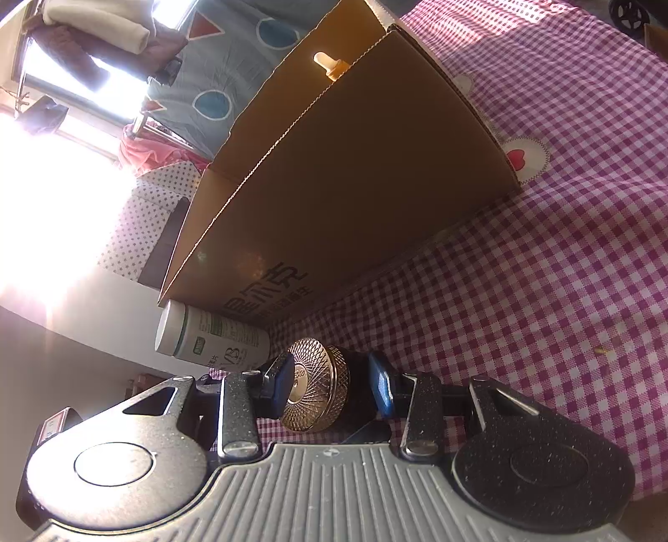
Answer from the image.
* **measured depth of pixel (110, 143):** 154.0 centimetres.
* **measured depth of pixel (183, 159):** 160.4 centimetres.
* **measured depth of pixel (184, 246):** 30.8 centimetres.
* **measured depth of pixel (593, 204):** 9.9 centimetres.
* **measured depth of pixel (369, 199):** 15.3 centimetres.
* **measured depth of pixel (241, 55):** 112.0 centimetres.
